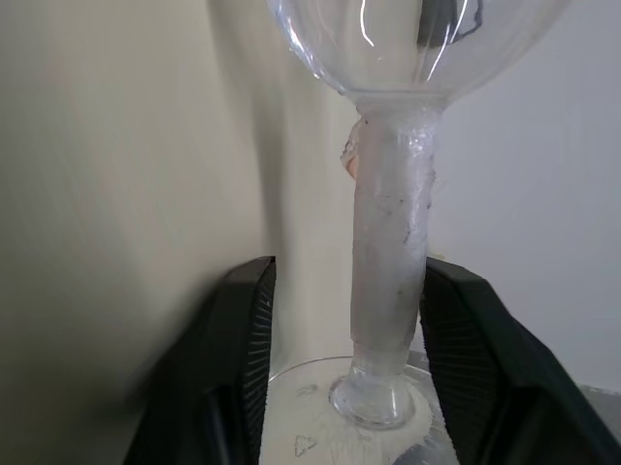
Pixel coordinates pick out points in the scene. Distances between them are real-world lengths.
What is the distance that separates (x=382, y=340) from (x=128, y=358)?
0.177ft

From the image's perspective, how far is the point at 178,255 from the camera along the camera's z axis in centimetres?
7.6

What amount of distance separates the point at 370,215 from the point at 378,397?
0.051 m

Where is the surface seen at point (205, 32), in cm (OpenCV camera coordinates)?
(-2.1, -4.2, 8.2)

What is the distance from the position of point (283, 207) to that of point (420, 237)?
5.6 centimetres

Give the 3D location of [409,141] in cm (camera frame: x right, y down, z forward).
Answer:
(2.3, -1.9, 8.2)

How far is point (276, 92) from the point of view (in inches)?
4.13

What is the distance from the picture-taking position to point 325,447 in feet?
0.328

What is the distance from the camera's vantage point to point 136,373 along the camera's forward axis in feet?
0.227

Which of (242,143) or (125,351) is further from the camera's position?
(242,143)

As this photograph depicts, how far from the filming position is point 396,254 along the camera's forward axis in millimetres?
86

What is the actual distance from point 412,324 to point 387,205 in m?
0.030

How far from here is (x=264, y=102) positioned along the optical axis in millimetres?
102

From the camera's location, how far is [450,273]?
0.081m

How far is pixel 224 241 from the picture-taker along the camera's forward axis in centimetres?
9.1

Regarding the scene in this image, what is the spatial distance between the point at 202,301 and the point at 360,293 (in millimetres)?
35

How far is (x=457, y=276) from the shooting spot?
0.080 metres

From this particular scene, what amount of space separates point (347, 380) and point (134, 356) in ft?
0.199

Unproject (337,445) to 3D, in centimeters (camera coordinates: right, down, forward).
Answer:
(0.9, 5.6, 9.9)

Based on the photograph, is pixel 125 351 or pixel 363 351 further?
pixel 363 351

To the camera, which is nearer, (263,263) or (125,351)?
(125,351)
